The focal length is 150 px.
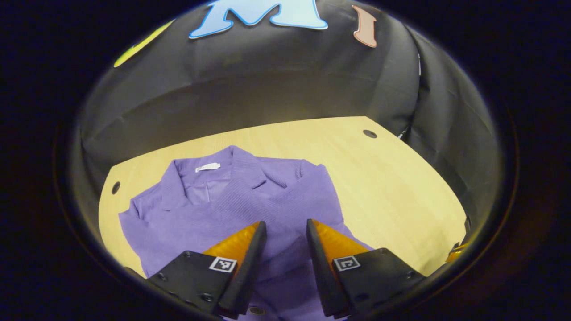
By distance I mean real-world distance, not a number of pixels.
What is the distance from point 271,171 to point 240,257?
6.81 inches

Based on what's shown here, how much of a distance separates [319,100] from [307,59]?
16.2 cm

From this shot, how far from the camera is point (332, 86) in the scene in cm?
37.4

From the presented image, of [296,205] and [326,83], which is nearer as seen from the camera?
[296,205]

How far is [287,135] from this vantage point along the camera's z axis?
0.355 meters

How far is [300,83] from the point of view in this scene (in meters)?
0.344

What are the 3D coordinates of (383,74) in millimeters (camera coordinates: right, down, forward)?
(392, -403, 357)

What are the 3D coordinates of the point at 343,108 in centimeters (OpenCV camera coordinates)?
(21.3, -22.9, 45.8)

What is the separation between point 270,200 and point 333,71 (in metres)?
0.438

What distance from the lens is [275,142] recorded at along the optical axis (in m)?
0.327

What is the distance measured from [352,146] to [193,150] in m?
0.420

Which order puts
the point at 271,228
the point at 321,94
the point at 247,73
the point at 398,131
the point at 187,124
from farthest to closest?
the point at 398,131 > the point at 321,94 > the point at 187,124 > the point at 247,73 > the point at 271,228

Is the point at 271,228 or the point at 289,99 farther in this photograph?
the point at 289,99

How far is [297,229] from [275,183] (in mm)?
97

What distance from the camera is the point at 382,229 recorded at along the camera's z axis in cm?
16.2

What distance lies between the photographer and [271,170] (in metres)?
0.239

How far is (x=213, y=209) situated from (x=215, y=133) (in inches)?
11.89

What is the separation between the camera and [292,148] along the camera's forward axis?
30.9cm

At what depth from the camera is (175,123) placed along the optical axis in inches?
12.09

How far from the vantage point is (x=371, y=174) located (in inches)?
10.35

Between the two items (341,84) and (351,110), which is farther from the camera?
(351,110)

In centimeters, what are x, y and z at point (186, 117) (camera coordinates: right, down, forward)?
(-27.7, -14.5, 31.2)

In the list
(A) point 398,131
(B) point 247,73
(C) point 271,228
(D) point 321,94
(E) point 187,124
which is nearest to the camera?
(C) point 271,228
